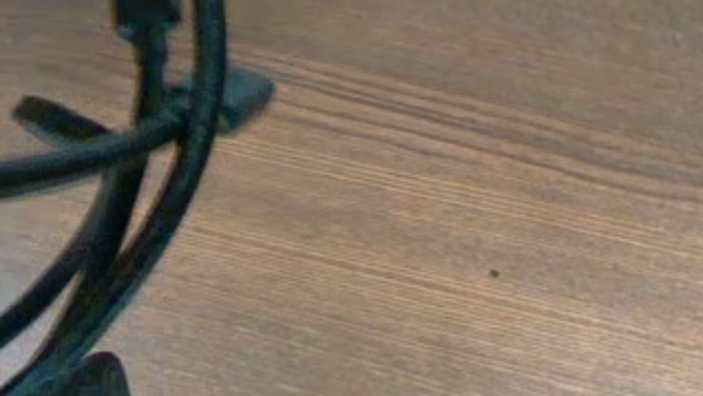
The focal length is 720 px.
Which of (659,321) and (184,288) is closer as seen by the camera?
(659,321)

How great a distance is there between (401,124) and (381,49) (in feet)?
0.152

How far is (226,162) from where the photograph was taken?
0.399m

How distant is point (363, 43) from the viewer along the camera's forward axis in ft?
1.322

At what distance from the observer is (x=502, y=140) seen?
37.8cm

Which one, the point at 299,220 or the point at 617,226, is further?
the point at 299,220

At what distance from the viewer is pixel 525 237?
365 mm

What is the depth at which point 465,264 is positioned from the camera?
367 mm

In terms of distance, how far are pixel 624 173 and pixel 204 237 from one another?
0.732 feet

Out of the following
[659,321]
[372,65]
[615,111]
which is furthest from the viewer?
[372,65]

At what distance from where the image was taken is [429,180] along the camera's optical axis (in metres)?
0.380

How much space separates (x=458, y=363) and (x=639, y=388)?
0.088 metres

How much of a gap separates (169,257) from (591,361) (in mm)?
221

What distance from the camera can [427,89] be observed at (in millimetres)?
391

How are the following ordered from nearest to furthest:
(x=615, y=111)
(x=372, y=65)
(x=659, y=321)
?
(x=659, y=321)
(x=615, y=111)
(x=372, y=65)

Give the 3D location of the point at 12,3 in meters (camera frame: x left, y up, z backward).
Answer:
(0.199, 0.116, -0.442)

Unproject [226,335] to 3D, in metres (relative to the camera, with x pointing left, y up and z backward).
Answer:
(0.061, -0.068, -0.378)

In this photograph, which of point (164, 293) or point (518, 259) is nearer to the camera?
point (518, 259)

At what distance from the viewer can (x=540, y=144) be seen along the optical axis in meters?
0.375

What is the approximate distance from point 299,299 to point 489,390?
0.344 ft

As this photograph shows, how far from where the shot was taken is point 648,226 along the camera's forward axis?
35.6 centimetres

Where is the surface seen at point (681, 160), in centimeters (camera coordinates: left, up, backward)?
(-17.5, 1.9, -36.1)

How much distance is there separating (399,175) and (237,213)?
0.287 ft
